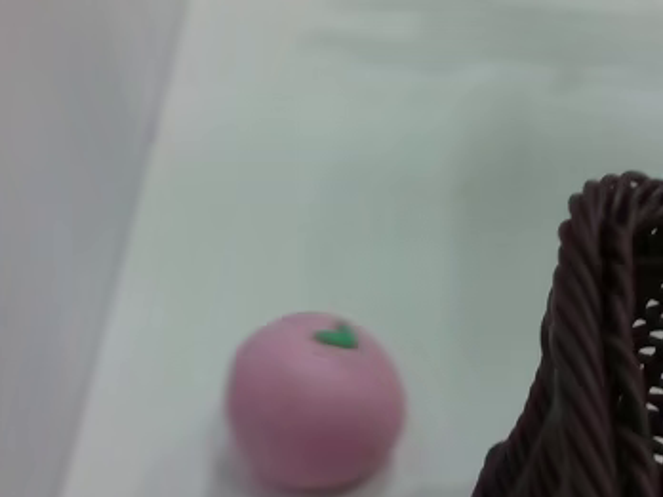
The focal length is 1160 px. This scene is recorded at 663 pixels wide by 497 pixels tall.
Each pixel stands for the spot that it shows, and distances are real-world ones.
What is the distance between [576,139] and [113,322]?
22.8cm

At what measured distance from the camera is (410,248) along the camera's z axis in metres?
0.51

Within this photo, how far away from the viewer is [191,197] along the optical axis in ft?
1.81

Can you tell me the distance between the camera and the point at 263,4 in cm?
66.6

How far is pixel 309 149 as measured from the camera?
0.56 metres

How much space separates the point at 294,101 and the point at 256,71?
37 millimetres

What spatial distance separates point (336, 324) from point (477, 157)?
0.550ft

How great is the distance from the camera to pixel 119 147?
1.770ft

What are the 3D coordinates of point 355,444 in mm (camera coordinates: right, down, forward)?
(8, 68, 397)

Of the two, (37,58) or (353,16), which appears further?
(353,16)

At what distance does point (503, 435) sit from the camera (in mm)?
427

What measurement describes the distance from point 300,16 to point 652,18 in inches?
7.44

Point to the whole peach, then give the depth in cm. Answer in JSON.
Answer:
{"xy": [317, 402], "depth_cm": 38.9}

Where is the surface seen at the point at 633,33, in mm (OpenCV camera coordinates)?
(154, -110, 598)

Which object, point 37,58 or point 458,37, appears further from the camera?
point 458,37

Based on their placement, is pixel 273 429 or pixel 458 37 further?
pixel 458 37

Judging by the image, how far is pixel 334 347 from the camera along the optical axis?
1.303 feet

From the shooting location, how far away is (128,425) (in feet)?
1.49
